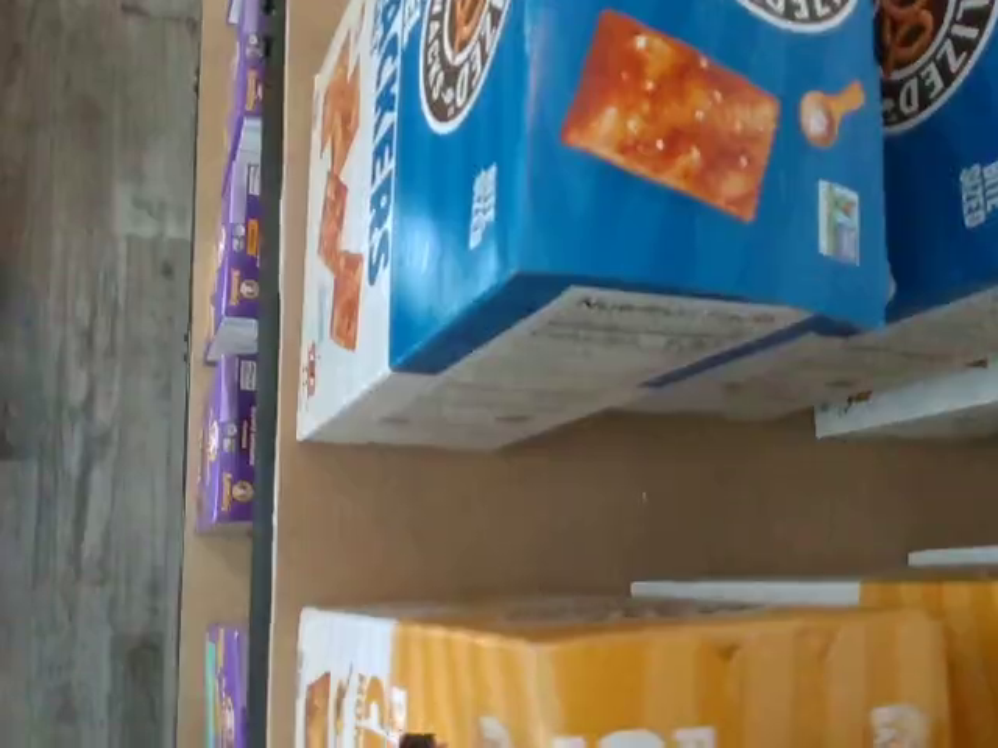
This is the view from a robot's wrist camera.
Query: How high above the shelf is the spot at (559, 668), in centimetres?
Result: Its height is 21.8 centimeters.
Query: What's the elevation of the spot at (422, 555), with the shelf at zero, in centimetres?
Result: Its height is 0.0 centimeters.
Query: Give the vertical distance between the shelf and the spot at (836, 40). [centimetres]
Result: It's 21.7 centimeters up.
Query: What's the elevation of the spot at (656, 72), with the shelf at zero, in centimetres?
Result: Its height is 21.8 centimeters.
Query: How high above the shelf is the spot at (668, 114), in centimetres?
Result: Its height is 21.8 centimeters.
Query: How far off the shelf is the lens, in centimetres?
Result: The camera is at 33.7 centimeters.
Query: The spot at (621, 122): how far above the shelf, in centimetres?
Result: It's 21.7 centimeters up.
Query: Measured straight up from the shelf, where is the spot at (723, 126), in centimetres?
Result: It's 21.8 centimeters up.
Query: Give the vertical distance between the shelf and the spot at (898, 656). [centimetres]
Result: It's 22.2 centimeters up.
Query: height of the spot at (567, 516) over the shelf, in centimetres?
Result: Its height is 0.0 centimeters.
